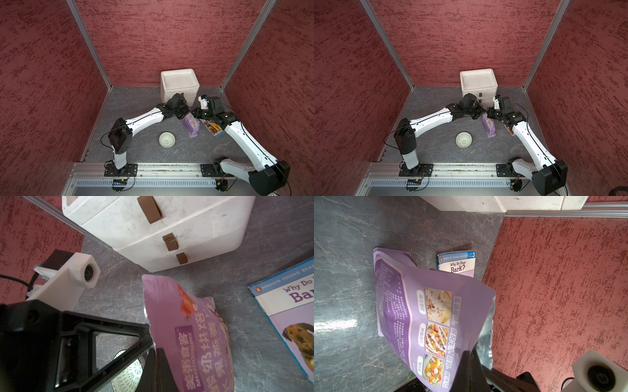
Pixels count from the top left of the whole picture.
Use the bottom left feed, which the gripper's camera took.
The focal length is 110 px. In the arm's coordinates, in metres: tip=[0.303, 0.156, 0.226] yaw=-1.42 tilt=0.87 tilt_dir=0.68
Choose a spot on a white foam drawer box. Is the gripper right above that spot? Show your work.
White foam drawer box: pixel (153, 221)
Going straight down, the gripper lands at: (199, 334)
Offset right in the picture ≈ -0.022 m
Offset up in the picture ≈ 0.165 m
Picture right, in the arm's axes = (cos(yaw), sin(yaw)) = (cos(-1.42), sin(-1.42)) = (0.150, -0.989)
Picture up, in the arm's axes = (-sin(yaw), cos(yaw)) = (0.989, 0.150)
Move = offset right × picture right + offset up × picture up = -0.022 × (0.150, -0.989) + 0.165 × (0.989, 0.150) = (0.160, 0.047) m
New position = tip + move = (0.303, 0.156) + (0.160, 0.047) = (0.463, 0.203) m
Distance to move = √(0.160² + 0.047²) = 0.167 m
Lined up (within 0.02 m)? 0.167 ≥ 0.02, so no
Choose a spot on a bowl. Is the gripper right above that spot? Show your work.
Bowl: pixel (129, 374)
Going straight down, the gripper lands at: (199, 334)
Offset right in the picture ≈ -0.209 m
Offset up in the picture ≈ -0.117 m
Picture right, in the arm's axes = (cos(yaw), sin(yaw)) = (cos(-1.42), sin(-1.42)) = (0.150, -0.989)
Picture up, in the arm's axes = (-sin(yaw), cos(yaw)) = (0.989, 0.150)
Move = offset right × picture right + offset up × picture up = -0.209 × (0.150, -0.989) + (-0.117) × (0.989, 0.150) = (-0.147, 0.189) m
New position = tip + move = (0.303, 0.156) + (-0.147, 0.189) = (0.156, 0.345) m
Distance to move = √((-0.147)² + 0.189²) = 0.239 m
Lined up (within 0.02 m)? 0.239 ≥ 0.02, so no
